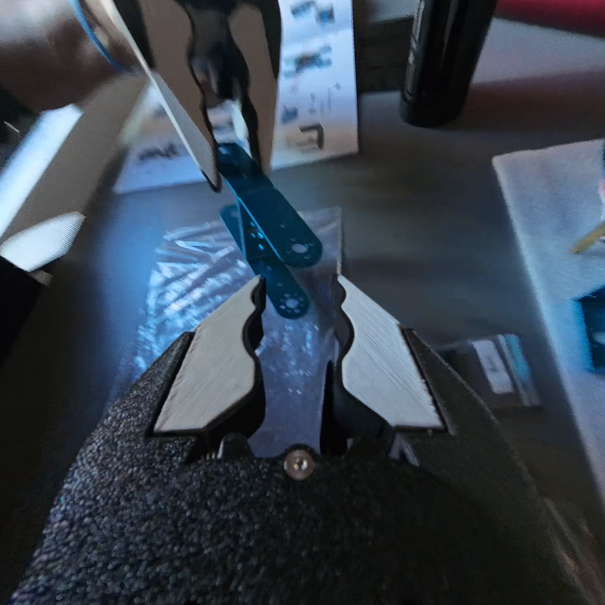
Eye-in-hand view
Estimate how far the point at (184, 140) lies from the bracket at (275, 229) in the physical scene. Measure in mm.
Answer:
Just about 85mm.
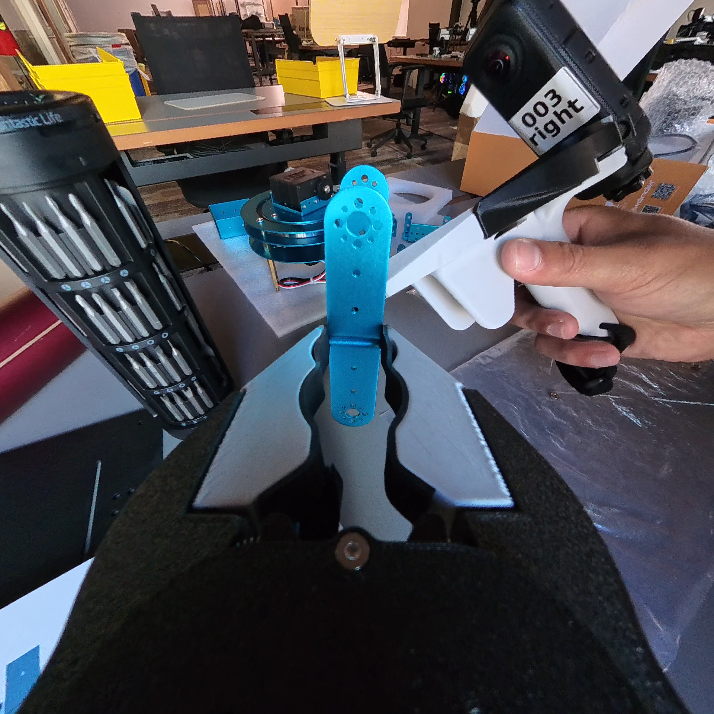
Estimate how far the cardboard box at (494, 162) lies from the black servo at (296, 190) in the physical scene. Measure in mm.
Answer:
Just about 369mm.
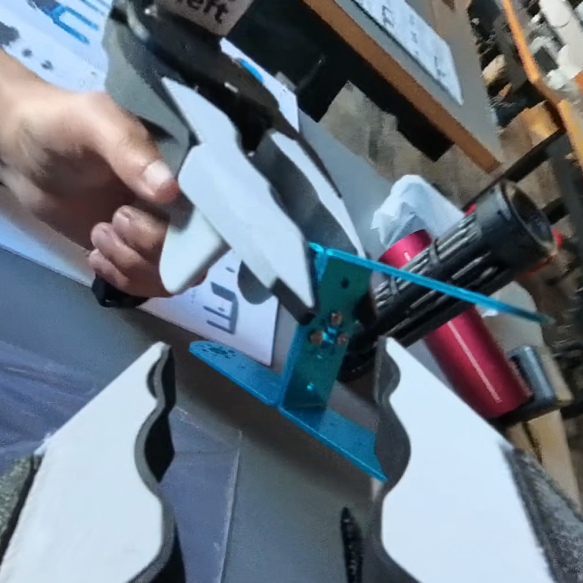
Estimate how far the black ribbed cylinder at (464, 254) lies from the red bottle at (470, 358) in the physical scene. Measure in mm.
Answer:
Just about 190mm.
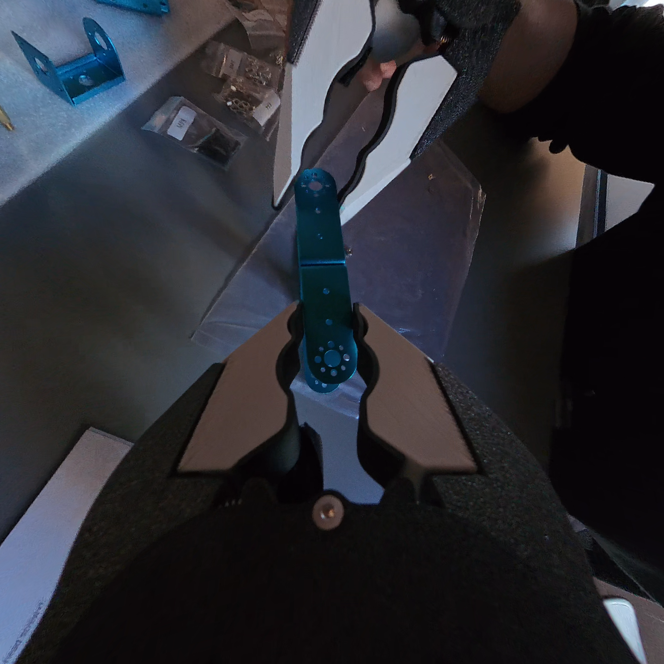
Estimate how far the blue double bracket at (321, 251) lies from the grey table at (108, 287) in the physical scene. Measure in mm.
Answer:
Just about 127mm.
